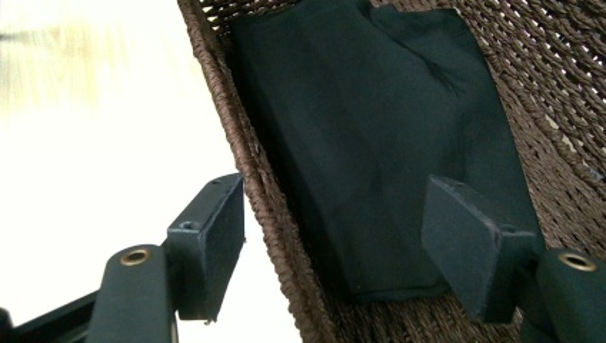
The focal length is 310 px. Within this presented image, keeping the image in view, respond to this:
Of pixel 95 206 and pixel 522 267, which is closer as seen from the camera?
pixel 522 267

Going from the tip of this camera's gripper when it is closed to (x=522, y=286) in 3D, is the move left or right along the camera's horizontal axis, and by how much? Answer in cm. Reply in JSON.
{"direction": "right", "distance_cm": 3.9}

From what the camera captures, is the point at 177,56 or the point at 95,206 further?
the point at 177,56

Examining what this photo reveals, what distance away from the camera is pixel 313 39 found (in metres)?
0.280

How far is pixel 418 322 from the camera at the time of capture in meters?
0.217

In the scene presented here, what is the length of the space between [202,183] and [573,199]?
312 millimetres

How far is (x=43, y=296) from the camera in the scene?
0.253 meters

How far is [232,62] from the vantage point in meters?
0.302

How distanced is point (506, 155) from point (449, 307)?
0.126m

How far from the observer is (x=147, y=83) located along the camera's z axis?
0.338 meters

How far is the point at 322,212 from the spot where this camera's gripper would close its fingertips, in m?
0.122

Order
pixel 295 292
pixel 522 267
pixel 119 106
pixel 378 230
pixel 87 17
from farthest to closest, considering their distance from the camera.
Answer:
1. pixel 87 17
2. pixel 119 106
3. pixel 378 230
4. pixel 295 292
5. pixel 522 267

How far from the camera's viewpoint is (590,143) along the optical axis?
0.246 meters

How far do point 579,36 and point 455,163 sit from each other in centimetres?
13.3

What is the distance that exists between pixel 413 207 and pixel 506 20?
0.694 feet

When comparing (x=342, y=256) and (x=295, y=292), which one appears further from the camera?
(x=342, y=256)

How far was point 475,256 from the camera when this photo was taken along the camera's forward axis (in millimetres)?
75

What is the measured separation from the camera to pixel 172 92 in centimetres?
33.0

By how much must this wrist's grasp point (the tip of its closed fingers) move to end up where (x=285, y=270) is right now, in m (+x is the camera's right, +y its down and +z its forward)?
(-0.016, 0.034, 0.021)

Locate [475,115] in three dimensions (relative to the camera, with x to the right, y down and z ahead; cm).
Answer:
(13.3, -4.4, 23.6)

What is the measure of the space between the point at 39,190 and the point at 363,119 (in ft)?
1.011

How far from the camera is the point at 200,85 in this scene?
0.332 m

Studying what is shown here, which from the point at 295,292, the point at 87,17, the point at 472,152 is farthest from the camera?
the point at 87,17

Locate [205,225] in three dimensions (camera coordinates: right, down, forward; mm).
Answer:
(-23, 12, 73)

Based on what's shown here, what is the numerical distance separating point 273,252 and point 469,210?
0.279 feet

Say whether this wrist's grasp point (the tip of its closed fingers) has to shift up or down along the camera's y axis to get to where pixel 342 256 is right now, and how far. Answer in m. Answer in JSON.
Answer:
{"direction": "down", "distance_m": 0.049}

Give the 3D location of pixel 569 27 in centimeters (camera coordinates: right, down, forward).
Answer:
(19.9, -10.7, 22.9)
